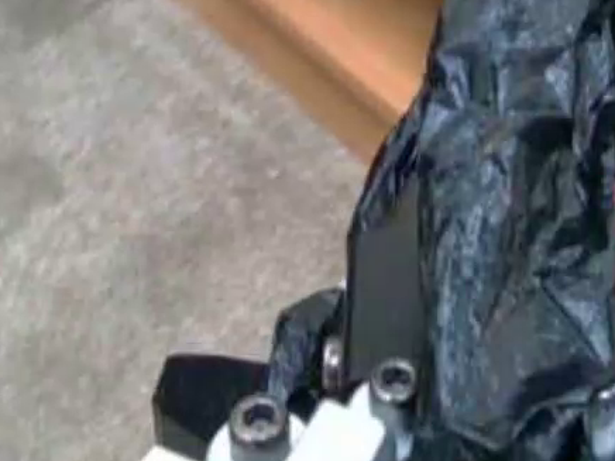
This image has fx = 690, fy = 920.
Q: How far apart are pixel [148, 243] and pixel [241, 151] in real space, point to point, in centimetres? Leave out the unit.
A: 11.3
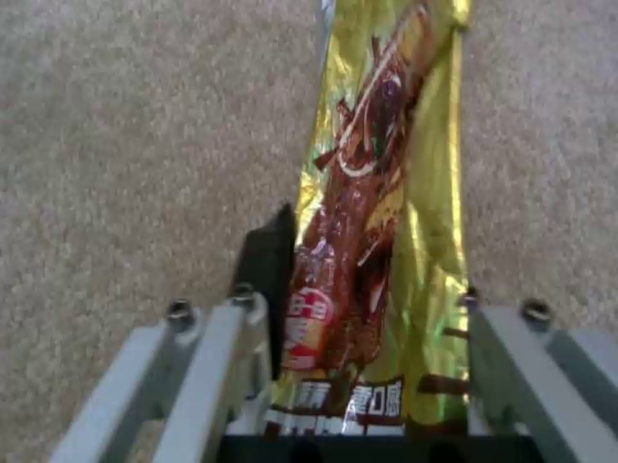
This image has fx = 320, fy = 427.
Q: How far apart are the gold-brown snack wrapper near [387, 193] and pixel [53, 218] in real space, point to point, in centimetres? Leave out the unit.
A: 14.0
